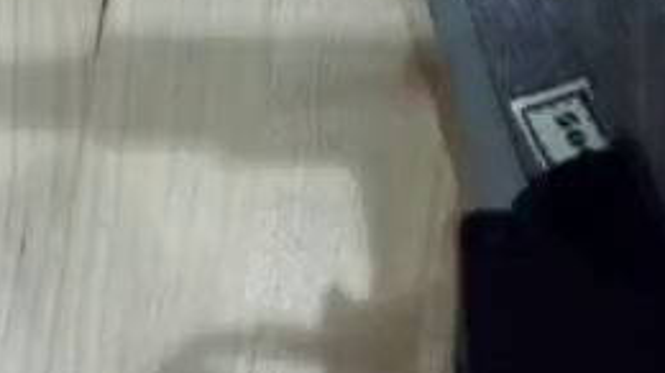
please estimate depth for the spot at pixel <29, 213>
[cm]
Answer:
Along the camera's viewing axis, the spot at pixel <29, 213> is 25.1 cm out.
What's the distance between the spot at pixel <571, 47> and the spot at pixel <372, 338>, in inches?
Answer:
The vector from the spot at pixel <571, 47> to the spot at pixel <372, 338> has a length of 3.9 in.
